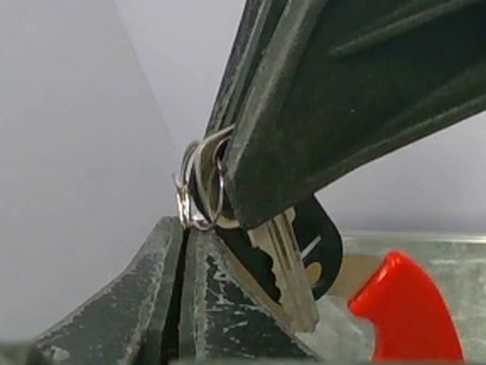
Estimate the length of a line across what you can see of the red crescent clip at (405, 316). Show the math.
Physical span ≈ 2.0 cm
Edge pixels: (375, 332), (443, 298)
Apparent span = √((443 - 375)² + (332 - 298)²) = 76 px
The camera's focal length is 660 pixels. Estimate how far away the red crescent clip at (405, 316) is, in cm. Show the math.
Distance = focal length × physical span / apparent span = 660 × 2.0 / 76 = 17.4 cm
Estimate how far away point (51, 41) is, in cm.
84.3
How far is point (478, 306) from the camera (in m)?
0.67
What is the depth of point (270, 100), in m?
0.12
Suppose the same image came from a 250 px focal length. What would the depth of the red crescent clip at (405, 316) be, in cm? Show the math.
Distance = focal length × physical span / apparent span = 250 × 2.0 / 76 = 6.6 cm
